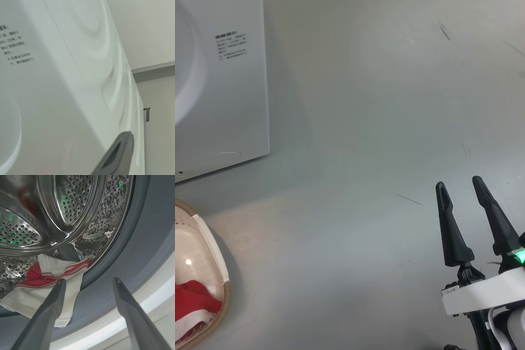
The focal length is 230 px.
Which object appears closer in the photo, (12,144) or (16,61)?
(16,61)

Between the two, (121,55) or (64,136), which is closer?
(64,136)

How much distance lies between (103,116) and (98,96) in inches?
1.46

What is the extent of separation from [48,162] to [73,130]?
8.9 centimetres

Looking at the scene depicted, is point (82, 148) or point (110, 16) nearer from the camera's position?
point (82, 148)

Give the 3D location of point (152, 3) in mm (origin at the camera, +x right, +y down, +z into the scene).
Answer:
(219, -293, 829)

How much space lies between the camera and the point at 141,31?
88.2 centimetres

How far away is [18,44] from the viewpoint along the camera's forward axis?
0.301 meters

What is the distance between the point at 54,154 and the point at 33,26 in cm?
19.6

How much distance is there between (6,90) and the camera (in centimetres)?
35.2

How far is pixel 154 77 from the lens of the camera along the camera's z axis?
1.028 meters

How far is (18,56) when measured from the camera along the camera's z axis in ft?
1.010

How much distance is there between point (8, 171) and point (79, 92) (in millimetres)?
196

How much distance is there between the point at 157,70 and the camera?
1.068m

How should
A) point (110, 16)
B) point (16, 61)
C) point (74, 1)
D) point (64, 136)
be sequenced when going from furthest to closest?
point (110, 16) → point (74, 1) → point (64, 136) → point (16, 61)

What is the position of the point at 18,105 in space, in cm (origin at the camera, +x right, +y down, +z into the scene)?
(-8.7, 2.6, 34.5)

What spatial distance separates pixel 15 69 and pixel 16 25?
52 millimetres

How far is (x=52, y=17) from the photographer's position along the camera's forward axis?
0.332 metres

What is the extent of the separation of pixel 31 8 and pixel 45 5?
33mm

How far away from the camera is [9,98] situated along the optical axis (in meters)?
0.360

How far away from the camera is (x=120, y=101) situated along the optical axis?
53.9 cm

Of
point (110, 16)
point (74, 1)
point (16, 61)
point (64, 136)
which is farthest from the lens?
point (110, 16)

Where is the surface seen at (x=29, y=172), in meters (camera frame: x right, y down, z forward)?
(-0.099, 0.147, 0.420)
